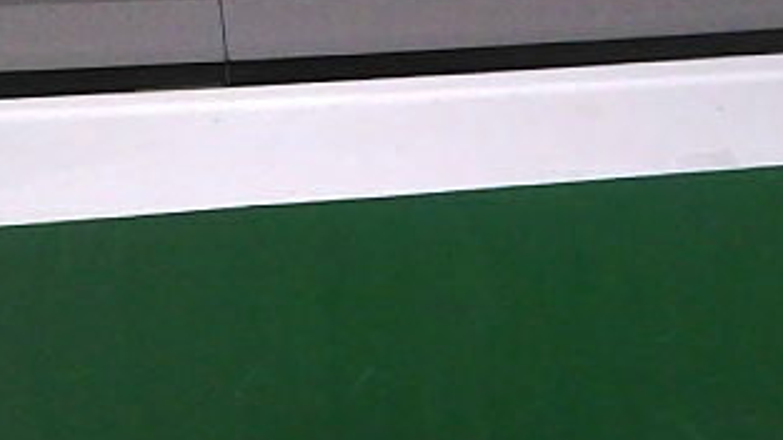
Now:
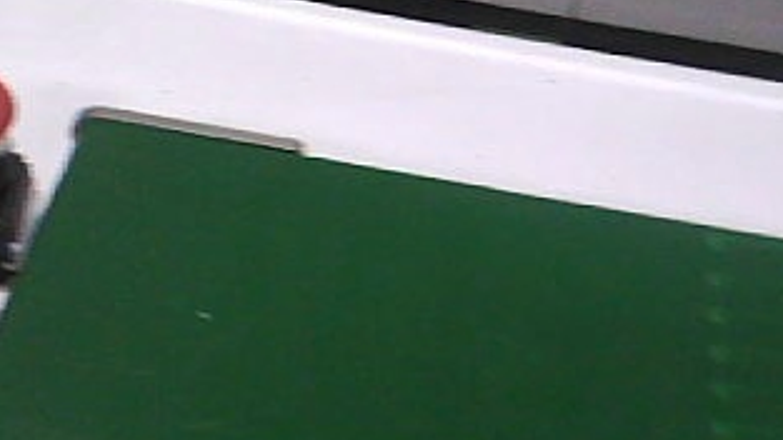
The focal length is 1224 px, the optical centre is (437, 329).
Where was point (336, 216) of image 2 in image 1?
[2, 274]
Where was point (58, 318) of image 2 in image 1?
out of view
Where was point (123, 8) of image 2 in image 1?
out of view
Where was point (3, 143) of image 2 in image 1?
out of view
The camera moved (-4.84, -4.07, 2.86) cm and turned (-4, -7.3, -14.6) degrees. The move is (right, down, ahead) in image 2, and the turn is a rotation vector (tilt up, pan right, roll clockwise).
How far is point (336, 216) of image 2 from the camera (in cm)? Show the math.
In image 1: (2, 274)
Lens distortion: small
Without the rotation = (2, 274) rotated by (4, 7.3, 14.6) degrees = (204, 106)
Parallax in x = 204 - 336 = -132 px
Pixels from centre = 204 - 437 = -233 px
Depth = (focal length × move right - pixels from centre × move ahead) / parallax = (1224 × (-4.84) - (-233) × 2.86) / (-132) = (-5924.16 - (-666.38)) / (-132) = -5257.78 / (-132) = 39.8 cm
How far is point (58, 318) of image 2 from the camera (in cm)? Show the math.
In image 1: out of view, so can't triangulate
Depth ≈ 36.7 cm
